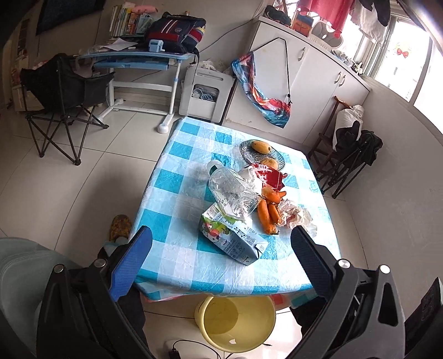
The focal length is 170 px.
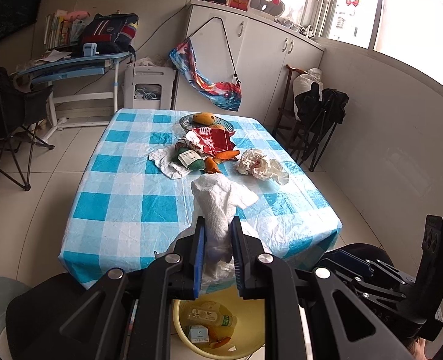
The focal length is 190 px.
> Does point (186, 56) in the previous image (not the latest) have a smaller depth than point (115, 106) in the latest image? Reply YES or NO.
YES
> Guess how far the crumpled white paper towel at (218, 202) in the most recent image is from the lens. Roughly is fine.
Around 12 centimeters
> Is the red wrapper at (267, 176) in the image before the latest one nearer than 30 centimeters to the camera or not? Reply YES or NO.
NO
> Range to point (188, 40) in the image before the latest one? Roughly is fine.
Around 75 centimeters
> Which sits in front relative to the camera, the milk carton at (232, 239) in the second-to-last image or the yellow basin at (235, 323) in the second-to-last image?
The milk carton
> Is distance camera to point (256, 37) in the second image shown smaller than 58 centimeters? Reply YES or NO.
NO
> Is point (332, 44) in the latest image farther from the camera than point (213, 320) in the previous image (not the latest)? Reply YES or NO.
YES
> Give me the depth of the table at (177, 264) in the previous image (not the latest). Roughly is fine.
Around 25 centimeters
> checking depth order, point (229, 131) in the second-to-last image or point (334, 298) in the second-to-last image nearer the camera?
Point (334, 298) in the second-to-last image
